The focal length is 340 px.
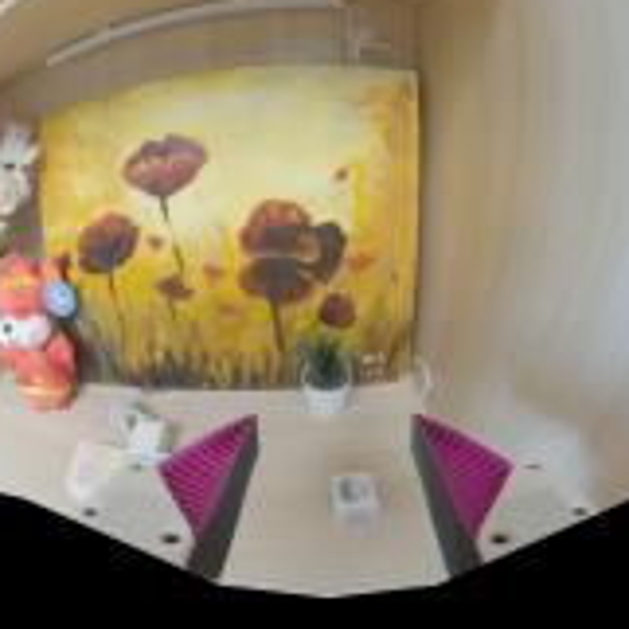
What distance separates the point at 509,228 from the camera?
0.712ft

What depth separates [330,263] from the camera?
0.386m

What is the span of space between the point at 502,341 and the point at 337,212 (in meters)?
0.219

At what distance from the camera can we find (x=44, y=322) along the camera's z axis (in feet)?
1.150

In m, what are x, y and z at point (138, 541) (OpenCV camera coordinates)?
(-0.046, 0.059, 0.063)

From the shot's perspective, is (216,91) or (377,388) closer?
(216,91)

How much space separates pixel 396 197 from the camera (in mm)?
357

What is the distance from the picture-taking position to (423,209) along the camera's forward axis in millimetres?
377

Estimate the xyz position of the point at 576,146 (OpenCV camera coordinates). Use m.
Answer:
(0.148, -0.092, 0.131)

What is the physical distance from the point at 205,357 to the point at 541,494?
1.340 ft

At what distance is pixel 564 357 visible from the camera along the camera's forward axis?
16.8 centimetres

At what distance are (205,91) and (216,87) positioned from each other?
14 mm

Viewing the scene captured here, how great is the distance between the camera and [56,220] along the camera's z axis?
1.132ft

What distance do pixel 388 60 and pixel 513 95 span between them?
0.701ft

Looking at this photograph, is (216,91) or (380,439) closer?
(216,91)

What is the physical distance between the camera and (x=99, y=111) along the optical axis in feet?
0.974

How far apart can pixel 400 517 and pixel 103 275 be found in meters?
0.446

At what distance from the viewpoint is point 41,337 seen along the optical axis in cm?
34.6

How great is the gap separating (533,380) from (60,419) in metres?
0.573

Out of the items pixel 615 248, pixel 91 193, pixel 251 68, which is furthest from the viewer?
pixel 91 193

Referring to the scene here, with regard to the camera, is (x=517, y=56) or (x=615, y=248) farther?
(x=517, y=56)

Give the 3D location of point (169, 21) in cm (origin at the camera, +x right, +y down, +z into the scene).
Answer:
(-18.0, -34.1, 25.9)

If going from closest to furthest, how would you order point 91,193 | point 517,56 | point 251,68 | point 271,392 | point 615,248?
point 615,248 → point 517,56 → point 251,68 → point 91,193 → point 271,392
